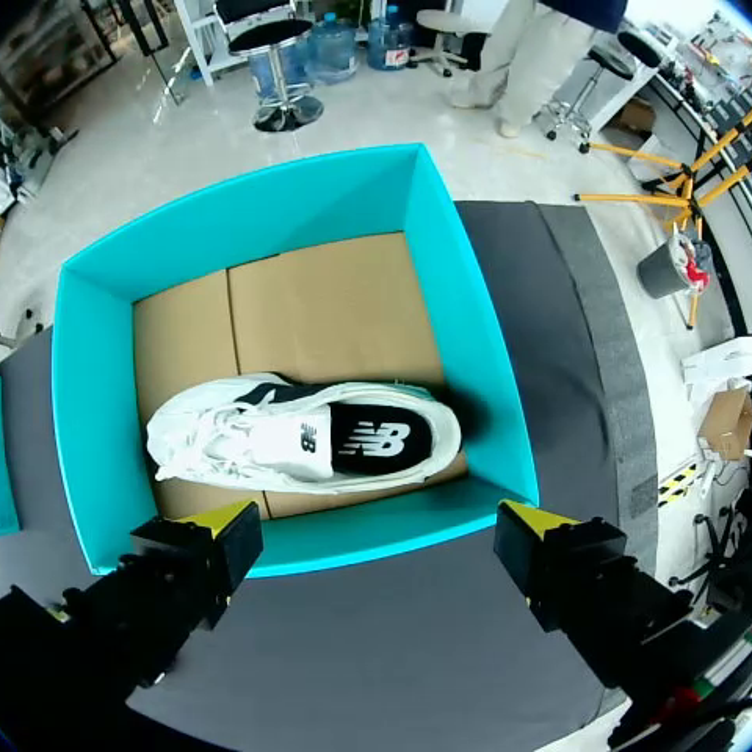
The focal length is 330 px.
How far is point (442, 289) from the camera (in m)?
0.277
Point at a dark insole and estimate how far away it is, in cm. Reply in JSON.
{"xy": [378, 439], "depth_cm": 27.9}
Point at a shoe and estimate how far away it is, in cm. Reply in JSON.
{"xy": [259, 431], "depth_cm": 23.2}
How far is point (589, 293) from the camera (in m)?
0.366
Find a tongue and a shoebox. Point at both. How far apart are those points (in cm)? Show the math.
Tongue: pixel (290, 445), depth ≈ 22.9 cm
Shoebox: pixel (326, 267), depth ≈ 34.3 cm
Offset across the image ≈ 17.4 cm
Depth offset = 34.3 - 22.9 = 11.4 cm
Distance = √(offset across the image² + depth offset²) = √(17.4² + 11.4²) = 20.8 cm
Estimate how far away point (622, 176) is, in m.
1.339
